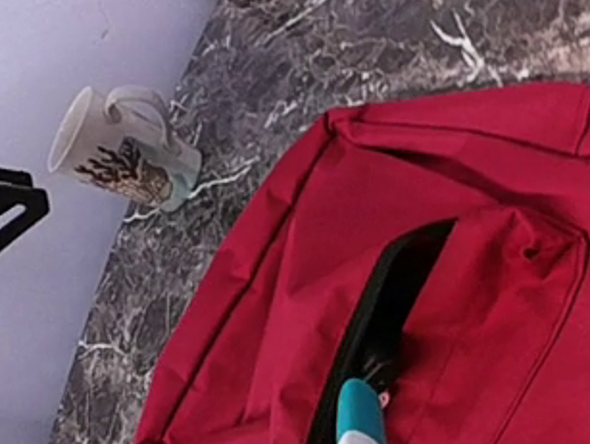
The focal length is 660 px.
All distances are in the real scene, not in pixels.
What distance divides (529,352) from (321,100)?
1.071 ft

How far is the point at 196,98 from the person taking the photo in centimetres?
77.3

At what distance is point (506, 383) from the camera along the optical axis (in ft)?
0.86

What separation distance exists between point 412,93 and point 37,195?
257 mm

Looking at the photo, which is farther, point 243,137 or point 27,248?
point 27,248

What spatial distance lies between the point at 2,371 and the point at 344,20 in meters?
0.59

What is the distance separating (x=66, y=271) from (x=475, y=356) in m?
0.66

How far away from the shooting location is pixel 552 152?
0.950ft

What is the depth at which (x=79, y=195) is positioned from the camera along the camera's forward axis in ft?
2.73

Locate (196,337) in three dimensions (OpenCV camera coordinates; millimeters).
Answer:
(-64, 74, 420)

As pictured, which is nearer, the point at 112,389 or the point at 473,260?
the point at 473,260

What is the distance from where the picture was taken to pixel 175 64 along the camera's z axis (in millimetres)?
898

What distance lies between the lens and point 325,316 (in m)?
0.28

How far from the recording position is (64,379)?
0.83 m

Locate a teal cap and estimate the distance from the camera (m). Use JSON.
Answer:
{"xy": [362, 410], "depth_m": 0.154}

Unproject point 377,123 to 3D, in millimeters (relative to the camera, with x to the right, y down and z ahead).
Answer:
(49, -60, 394)

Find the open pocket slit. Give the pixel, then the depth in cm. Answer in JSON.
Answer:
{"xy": [371, 320], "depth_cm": 28.9}

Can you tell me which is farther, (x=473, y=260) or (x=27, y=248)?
(x=27, y=248)

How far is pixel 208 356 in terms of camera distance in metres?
0.42
